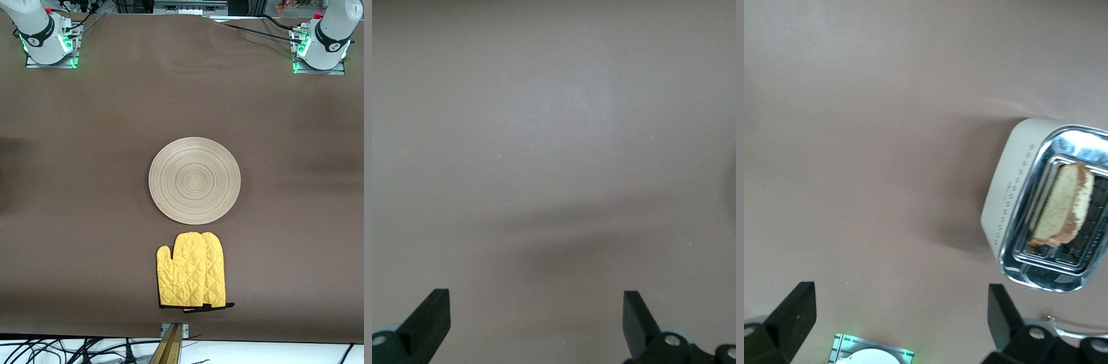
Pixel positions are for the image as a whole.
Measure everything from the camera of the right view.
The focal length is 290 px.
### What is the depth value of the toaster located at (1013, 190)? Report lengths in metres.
Its depth is about 0.441 m.

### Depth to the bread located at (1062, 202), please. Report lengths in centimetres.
Around 36.3 cm.

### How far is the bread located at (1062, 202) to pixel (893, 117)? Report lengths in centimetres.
Just about 33.4 cm.

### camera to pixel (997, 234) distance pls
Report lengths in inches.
The depth is 18.2 in.

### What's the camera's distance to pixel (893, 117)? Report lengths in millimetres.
It's 553 mm away.

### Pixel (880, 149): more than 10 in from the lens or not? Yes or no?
yes

